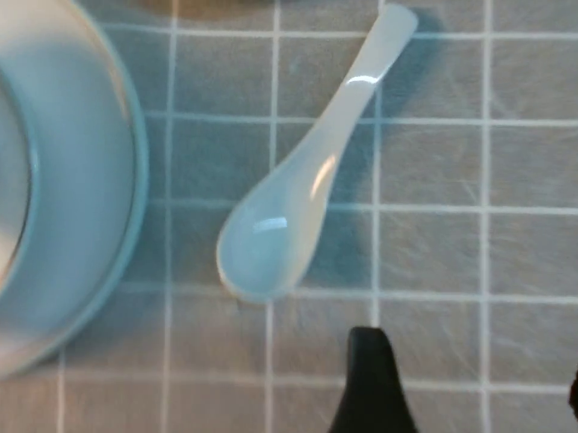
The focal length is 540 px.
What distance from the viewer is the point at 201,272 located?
9.49 inches

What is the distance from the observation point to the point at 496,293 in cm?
23.0

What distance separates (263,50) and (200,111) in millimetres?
38

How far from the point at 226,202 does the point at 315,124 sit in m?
0.05

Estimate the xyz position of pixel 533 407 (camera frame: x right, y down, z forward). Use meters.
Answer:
(0.102, 0.080, 0.228)

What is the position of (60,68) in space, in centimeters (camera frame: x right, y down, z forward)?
(-9.6, -6.2, 23.2)

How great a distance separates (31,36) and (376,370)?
0.21 metres

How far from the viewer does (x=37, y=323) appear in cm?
23.3

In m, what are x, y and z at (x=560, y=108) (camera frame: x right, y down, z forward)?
(0.113, -0.045, 0.229)

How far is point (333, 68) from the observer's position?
237 mm

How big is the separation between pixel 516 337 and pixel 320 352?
82mm

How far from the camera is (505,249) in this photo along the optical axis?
0.23 metres

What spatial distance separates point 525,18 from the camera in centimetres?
23.1

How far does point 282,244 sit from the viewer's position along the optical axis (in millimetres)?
230

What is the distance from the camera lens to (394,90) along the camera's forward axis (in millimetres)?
235

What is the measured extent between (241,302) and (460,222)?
100 millimetres

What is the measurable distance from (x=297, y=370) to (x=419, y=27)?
15.6cm

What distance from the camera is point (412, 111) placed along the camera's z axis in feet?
0.77
